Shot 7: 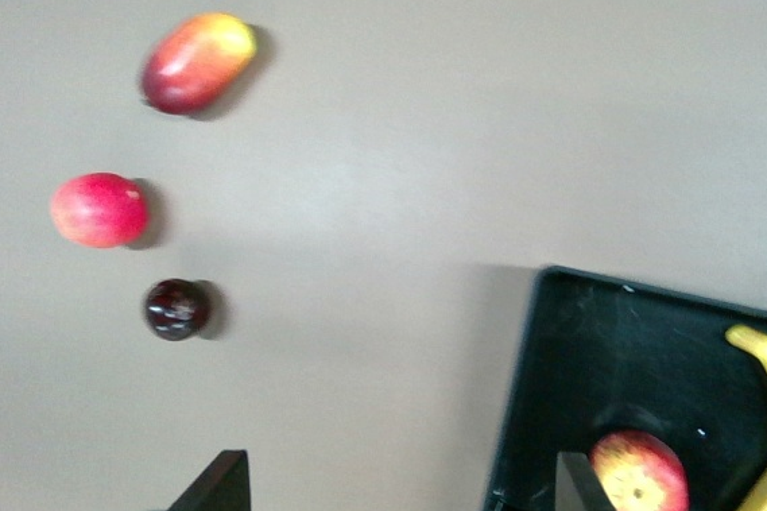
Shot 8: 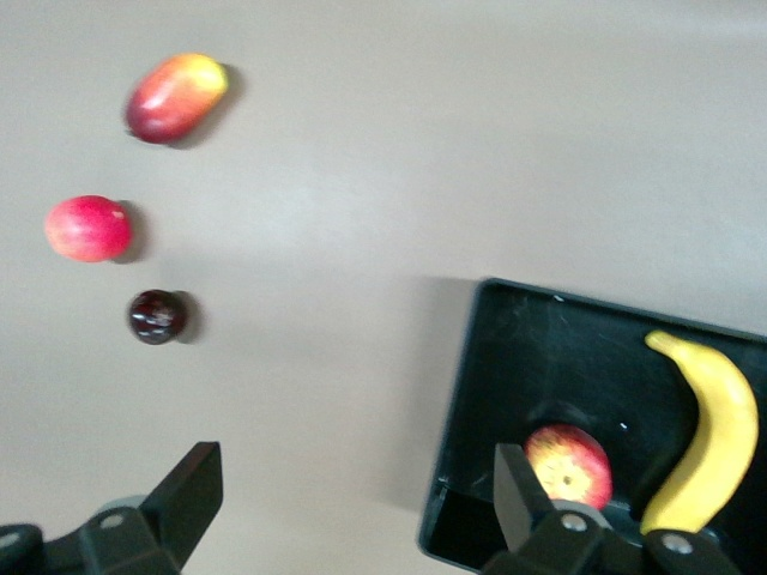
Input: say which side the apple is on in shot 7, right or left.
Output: right
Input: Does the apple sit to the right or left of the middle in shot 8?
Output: right
